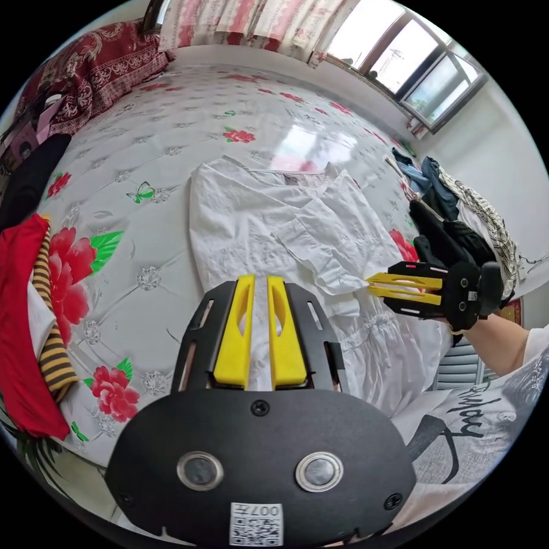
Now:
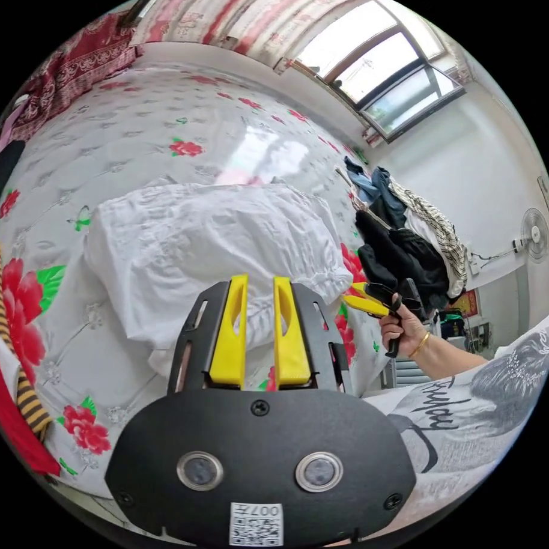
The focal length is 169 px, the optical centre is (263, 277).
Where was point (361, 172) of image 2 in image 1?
[410, 163]
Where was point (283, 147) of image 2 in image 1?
[331, 136]
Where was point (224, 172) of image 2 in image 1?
[278, 156]
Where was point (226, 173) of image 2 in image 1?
[280, 157]
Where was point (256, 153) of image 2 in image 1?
[306, 141]
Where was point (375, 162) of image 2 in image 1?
[422, 153]
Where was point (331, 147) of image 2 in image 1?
[378, 138]
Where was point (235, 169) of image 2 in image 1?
[288, 154]
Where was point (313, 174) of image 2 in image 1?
[364, 163]
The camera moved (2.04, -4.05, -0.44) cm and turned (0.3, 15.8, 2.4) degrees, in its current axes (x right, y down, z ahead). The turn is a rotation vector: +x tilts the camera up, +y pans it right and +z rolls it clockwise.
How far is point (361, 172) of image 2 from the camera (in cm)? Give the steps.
In image 1: (410, 163)
Lens distortion: too large to triangulate
Depth: about 95.3 cm
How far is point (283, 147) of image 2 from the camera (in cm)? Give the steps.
In image 1: (331, 136)
Lens distortion: too large to triangulate
Depth: about 55.6 cm
